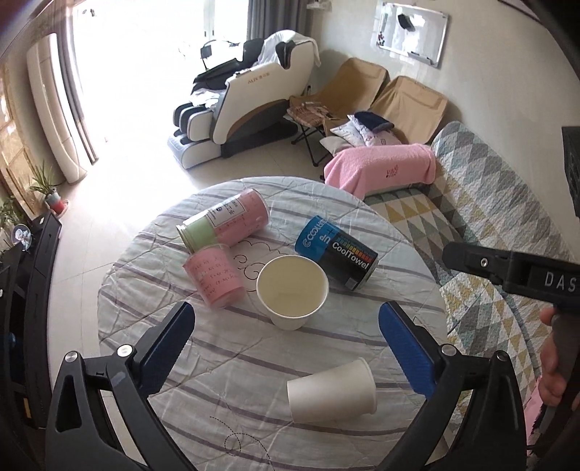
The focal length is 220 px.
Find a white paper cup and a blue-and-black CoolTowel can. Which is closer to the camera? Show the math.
White paper cup: at (292, 291), depth ≈ 23.7 cm
Blue-and-black CoolTowel can: at (337, 255), depth ≈ 29.2 cm
Depths: 23.7 < 29.2
Answer: white paper cup
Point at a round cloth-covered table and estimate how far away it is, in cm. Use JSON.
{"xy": [254, 362], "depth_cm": 24.7}
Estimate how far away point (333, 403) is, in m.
0.173
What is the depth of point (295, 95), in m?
1.685
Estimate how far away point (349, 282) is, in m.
0.291
